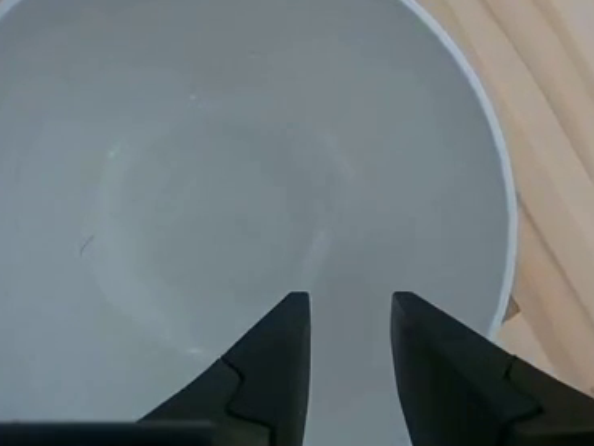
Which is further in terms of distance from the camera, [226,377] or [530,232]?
[530,232]

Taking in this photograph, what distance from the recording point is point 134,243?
8.61 inches

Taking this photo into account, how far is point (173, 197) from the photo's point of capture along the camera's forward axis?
223mm

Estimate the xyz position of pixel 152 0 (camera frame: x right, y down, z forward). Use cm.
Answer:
(-4.3, -6.5, 15.4)

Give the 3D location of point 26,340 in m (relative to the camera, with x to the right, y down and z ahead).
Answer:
(-0.083, 0.036, 0.161)

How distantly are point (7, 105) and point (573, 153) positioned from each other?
24.6 cm

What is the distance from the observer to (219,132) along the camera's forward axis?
0.221 metres

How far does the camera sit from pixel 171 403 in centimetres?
6.4

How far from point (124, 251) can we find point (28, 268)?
0.155ft

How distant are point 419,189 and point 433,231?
1.5cm

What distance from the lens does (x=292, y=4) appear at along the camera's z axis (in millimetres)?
154

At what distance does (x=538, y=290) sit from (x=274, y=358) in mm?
217

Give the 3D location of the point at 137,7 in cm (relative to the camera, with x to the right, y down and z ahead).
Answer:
(-4.7, -6.4, 15.5)

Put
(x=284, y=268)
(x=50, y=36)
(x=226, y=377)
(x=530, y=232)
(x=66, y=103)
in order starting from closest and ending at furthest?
(x=226, y=377), (x=50, y=36), (x=66, y=103), (x=284, y=268), (x=530, y=232)

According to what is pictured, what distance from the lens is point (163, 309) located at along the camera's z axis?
22.1 centimetres

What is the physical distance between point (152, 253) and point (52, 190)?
0.165 ft

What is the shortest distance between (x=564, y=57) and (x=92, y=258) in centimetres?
24.1

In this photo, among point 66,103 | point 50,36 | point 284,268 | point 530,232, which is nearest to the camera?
point 50,36

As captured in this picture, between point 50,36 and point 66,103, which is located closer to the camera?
point 50,36

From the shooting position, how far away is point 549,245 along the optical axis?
0.255 metres

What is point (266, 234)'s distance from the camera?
0.745ft

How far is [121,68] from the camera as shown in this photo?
0.178 meters
